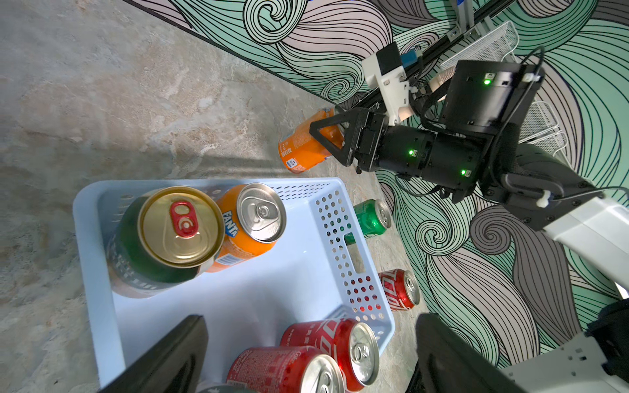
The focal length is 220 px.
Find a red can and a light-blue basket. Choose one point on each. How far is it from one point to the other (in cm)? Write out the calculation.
Red can: pixel (344, 337), depth ~ 23.2 cm
Light-blue basket: pixel (302, 283), depth ~ 35.9 cm
Offset across the image ~ 4.9 cm
Depth offset = 35.9 - 23.2 = 12.7 cm
Straight-line distance = sqrt(offset across the image**2 + depth offset**2) = sqrt(4.9**2 + 12.7**2) = 13.6 cm
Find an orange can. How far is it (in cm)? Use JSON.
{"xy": [250, 205], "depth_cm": 19.5}
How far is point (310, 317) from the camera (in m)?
0.348
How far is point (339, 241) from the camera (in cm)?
41.0
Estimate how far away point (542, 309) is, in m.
0.596
